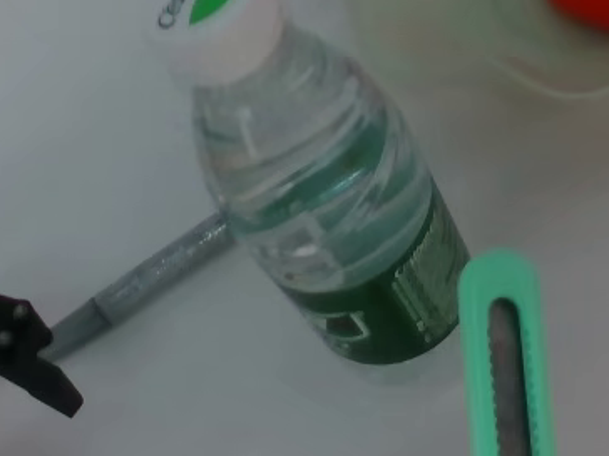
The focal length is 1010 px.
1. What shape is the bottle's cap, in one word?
Round
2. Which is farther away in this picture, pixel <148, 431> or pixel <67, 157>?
pixel <67, 157>
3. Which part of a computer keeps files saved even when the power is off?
The storage drive
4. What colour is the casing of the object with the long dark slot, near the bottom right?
Its casing is a minty green.
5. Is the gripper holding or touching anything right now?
No, the black tip at the left edge doesn't appear to be holding anything.
